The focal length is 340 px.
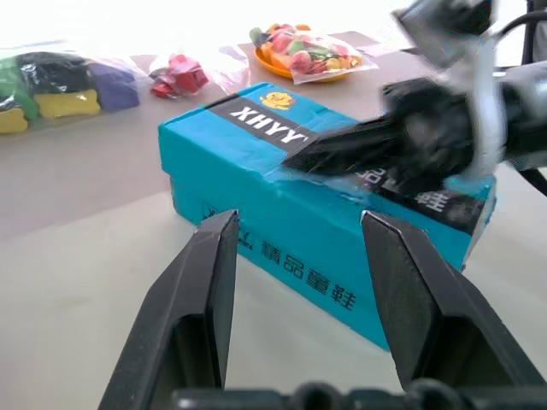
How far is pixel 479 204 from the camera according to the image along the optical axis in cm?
22.6

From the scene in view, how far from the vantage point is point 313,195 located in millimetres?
218

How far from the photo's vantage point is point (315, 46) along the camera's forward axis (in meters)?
0.58

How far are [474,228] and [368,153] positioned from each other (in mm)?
83

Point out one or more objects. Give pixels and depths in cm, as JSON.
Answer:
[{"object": "shoebox", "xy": [255, 162], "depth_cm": 23.2}]

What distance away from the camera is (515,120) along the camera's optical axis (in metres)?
0.18

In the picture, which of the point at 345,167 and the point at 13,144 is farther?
the point at 13,144

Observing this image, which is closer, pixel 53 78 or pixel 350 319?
pixel 350 319

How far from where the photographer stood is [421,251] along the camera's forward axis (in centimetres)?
7.2

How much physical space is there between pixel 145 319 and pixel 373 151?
0.568 ft

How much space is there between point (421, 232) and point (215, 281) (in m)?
0.05

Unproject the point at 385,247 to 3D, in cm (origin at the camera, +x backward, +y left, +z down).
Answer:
(-8.3, -2.8, 1.0)

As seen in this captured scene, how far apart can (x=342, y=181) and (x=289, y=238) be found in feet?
0.18

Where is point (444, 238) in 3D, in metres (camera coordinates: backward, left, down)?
(-0.202, -0.105, 0.020)

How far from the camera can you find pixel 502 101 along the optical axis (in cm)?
18.3

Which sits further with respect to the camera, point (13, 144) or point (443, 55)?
point (13, 144)

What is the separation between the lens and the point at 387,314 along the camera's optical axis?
0.08 meters

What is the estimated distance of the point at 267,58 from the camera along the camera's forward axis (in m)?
0.61
